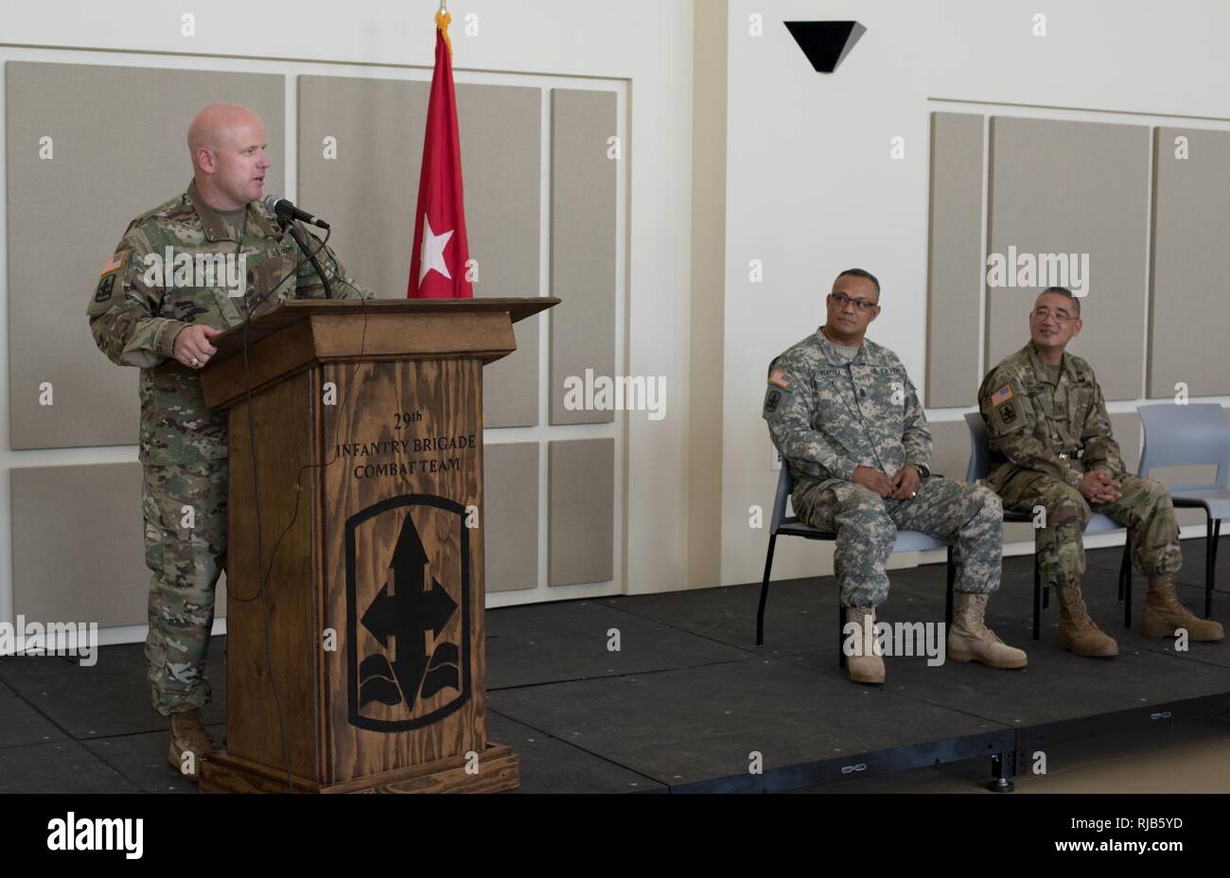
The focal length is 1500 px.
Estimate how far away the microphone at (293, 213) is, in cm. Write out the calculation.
Opposite edges: (269, 196), (329, 231)
Actual span across the line of sight ≈ 14.3 cm
Span in pixels = √((329 − 269)² + (231 − 196)²) = 69 px
Distance = focal length × actual span / span in pixels = 1500 × 14.3 / 69 = 310.9 cm
